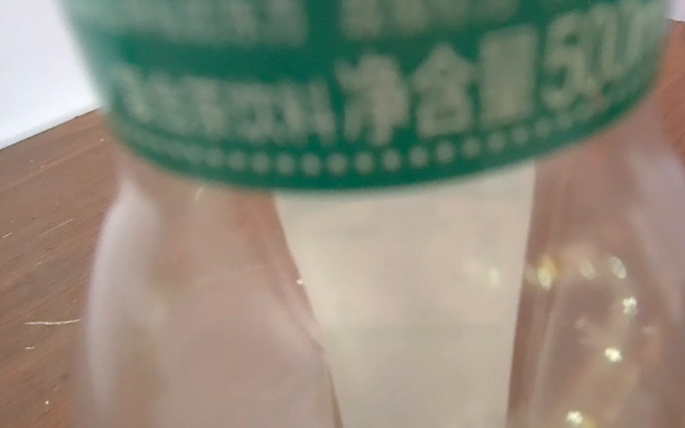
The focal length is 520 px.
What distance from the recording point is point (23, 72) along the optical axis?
1.706 feet

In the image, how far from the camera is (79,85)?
0.552 metres

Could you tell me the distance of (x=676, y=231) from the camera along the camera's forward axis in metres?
0.255

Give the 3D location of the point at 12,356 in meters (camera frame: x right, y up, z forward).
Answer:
(-0.163, -0.065, 0.297)

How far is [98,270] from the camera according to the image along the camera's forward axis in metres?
0.311

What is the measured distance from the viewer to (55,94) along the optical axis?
0.541 metres

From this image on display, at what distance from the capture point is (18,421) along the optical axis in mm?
267

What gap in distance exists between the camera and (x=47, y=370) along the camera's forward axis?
11.25 inches

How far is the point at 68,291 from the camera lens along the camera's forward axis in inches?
12.83

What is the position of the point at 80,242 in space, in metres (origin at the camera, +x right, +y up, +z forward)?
(-0.160, -0.015, 0.357)

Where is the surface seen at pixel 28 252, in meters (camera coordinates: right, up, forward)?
(-0.191, -0.021, 0.360)

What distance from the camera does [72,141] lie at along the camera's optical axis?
1.520 feet
